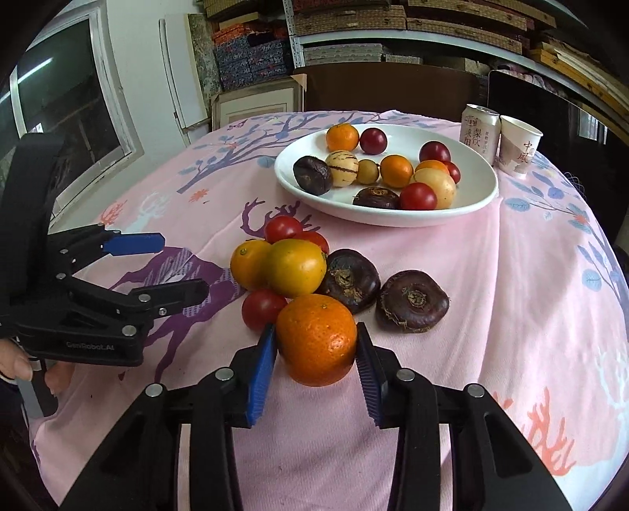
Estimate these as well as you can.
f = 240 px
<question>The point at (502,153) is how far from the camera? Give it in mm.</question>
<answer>It's roughly 254 mm from the lens.</answer>
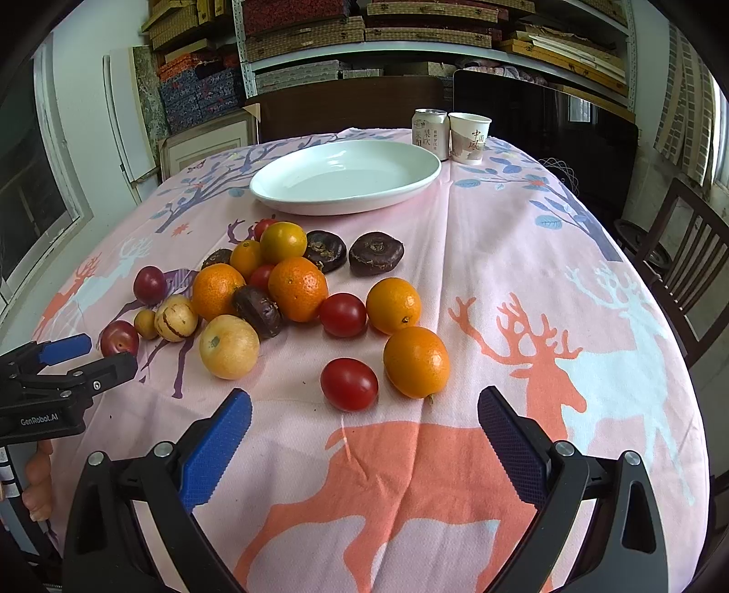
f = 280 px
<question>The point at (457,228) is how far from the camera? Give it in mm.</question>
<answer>It's roughly 270 mm from the lens.</answer>
